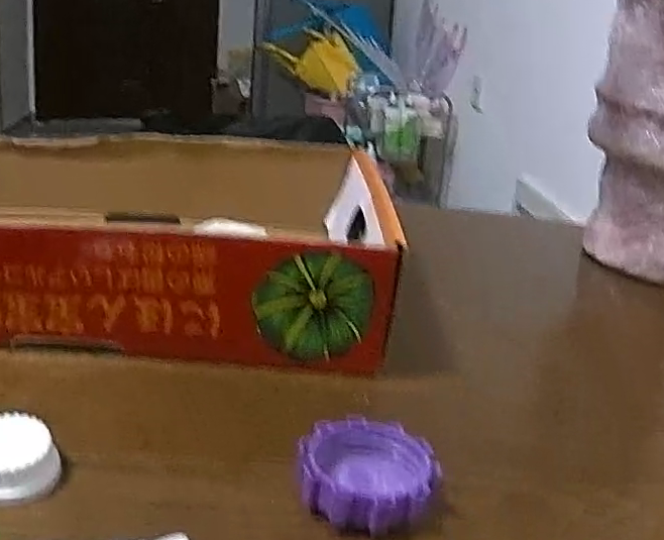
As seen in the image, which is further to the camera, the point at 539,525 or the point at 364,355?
the point at 364,355

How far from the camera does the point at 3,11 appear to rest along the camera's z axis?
383.9cm

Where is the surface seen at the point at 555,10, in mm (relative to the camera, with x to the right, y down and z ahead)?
(466, -544, 1441)

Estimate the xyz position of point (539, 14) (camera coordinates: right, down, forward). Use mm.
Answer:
(457, -563, 1529)

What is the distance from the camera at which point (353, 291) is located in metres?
0.360

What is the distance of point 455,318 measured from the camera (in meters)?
0.465

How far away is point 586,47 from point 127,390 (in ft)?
4.012

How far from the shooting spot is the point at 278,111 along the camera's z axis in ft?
10.099

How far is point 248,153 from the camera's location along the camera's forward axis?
55.8 centimetres

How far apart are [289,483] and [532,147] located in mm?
1390

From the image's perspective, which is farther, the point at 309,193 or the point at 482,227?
the point at 482,227

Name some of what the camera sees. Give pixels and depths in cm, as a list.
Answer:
- white cap (8, 457): 25.8 cm
- red open cardboard box (99, 299): 35.5 cm
- purple cap (368, 462): 27.9 cm

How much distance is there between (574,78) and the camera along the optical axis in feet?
4.462

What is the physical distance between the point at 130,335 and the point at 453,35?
6.525ft

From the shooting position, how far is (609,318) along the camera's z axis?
0.504 metres

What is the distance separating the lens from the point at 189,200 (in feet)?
1.862

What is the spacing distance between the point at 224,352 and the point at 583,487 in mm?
184

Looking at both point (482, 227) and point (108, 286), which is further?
point (482, 227)
